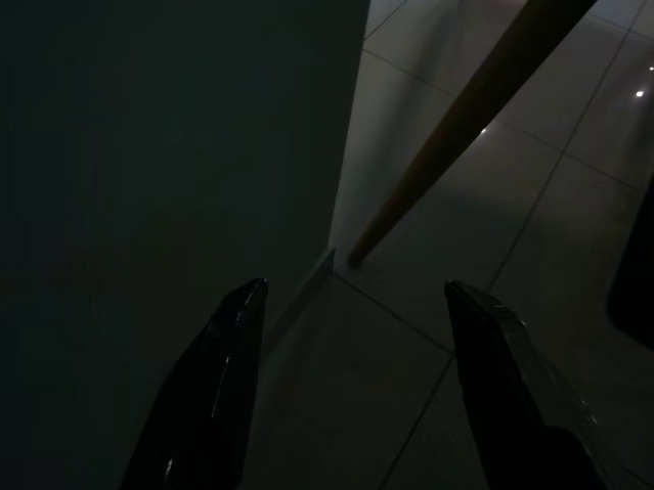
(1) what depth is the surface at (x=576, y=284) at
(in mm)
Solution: 872 mm
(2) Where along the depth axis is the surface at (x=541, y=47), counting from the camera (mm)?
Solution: 390 mm
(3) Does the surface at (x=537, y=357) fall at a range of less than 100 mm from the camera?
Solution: Yes
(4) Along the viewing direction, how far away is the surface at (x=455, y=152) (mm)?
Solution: 519 mm
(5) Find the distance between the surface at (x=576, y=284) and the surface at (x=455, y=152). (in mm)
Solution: 546 mm
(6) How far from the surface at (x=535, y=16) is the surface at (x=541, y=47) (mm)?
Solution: 28 mm
